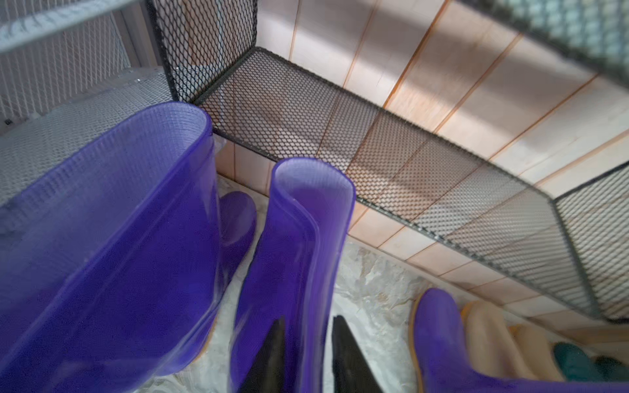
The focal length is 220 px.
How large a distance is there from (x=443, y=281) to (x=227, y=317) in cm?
40.4

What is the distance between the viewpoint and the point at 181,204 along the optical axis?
119mm

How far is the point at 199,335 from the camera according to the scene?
233 mm

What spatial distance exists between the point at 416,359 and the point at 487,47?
1.260 feet

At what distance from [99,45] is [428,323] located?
52.0cm

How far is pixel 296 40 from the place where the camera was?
0.747 feet

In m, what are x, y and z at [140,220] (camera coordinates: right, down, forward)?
(-0.075, 0.008, 0.098)

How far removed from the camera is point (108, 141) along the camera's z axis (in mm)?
111

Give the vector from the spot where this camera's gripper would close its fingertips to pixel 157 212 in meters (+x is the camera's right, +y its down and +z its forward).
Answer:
(-0.073, -0.045, 0.010)

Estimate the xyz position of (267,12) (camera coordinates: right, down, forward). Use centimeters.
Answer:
(-4.0, -17.4, 21.7)

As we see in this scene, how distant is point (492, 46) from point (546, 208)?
149 mm

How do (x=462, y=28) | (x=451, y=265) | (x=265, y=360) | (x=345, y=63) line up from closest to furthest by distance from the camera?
(x=265, y=360), (x=462, y=28), (x=345, y=63), (x=451, y=265)

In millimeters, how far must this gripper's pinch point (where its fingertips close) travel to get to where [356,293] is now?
309

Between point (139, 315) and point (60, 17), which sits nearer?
point (60, 17)

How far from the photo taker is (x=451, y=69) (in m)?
0.20

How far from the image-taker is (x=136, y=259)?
0.335 feet

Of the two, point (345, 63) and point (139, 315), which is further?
point (345, 63)

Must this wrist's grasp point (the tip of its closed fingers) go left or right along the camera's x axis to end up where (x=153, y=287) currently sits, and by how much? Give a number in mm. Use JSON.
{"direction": "left", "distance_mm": 86}

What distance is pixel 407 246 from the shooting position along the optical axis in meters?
0.42

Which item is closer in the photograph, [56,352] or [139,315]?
[56,352]

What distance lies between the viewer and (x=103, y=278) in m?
0.09

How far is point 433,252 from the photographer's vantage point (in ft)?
1.33

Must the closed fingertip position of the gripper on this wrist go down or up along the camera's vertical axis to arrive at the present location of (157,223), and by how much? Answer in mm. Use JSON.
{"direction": "up", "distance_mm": 40}

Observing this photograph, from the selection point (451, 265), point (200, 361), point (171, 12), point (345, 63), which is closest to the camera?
point (171, 12)

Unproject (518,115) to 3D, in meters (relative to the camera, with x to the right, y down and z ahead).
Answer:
(0.204, -0.078, 0.213)

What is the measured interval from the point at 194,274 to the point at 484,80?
0.29 m

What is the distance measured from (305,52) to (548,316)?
62.3 cm
